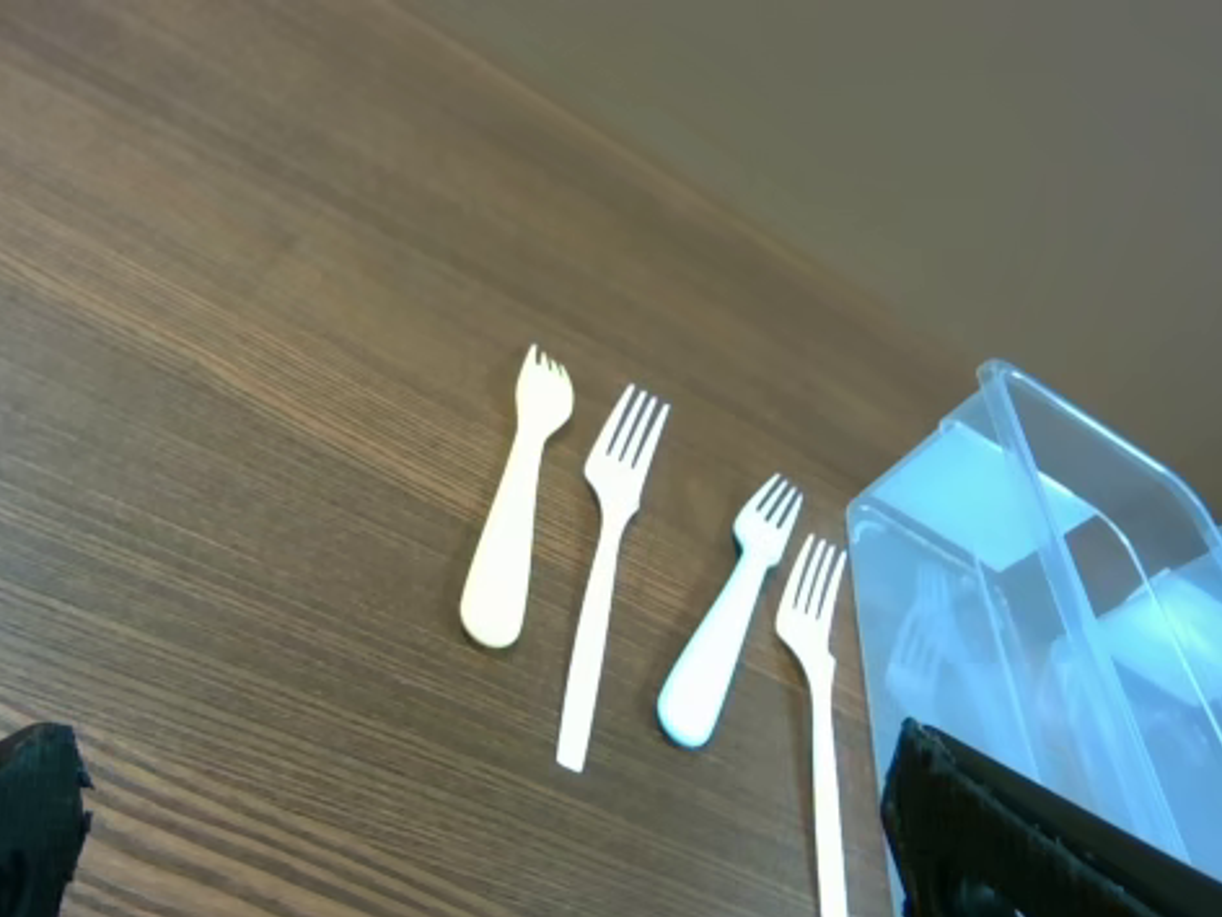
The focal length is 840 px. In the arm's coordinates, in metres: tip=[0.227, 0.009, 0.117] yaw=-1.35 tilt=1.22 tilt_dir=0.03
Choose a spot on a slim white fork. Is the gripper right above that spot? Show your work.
Slim white fork: at (622, 454)
Where the gripper would land: below the image
Offset right in the image ≈ 0.132 m
Offset up in the image ≈ 0.207 m
Image right, in the arm's axes = (cos(yaw), sin(yaw)) = (cos(-1.35), sin(-1.35)) = (0.219, -0.976)
Image up, in the arm's axes = (-sin(yaw), cos(yaw)) = (0.976, 0.219)
Move = offset right × image right + offset up × image up = 0.132 × (0.219, -0.976) + 0.207 × (0.976, 0.219) = (0.231, -0.083) m
Target = tip + move = (0.227, 0.009) + (0.231, -0.083) = (0.458, -0.074) m
Distance to move = √(0.231² + (-0.083)²) = 0.245 m
Lined up (within 0.02 m)? 0.245 ≥ 0.02, so no
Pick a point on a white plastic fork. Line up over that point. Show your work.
White plastic fork: at (702, 674)
Where the gripper would land: below the image
Offset right in the image ≈ 0.153 m
Offset up in the image ≈ 0.108 m
Image right, in the arm's axes = (cos(yaw), sin(yaw)) = (cos(-1.35), sin(-1.35)) = (0.219, -0.976)
Image up, in the arm's axes = (-sin(yaw), cos(yaw)) = (0.976, 0.219)
Move = offset right × image right + offset up × image up = 0.153 × (0.219, -0.976) + 0.108 × (0.976, 0.219) = (0.139, -0.126) m
Target = tip + move = (0.227, 0.009) + (0.139, -0.126) = (0.366, -0.117) m
Distance to move = √(0.139² + (-0.126)²) = 0.188 m
Lined up already (within 0.02 m)? 0.188 ≥ 0.02, so no
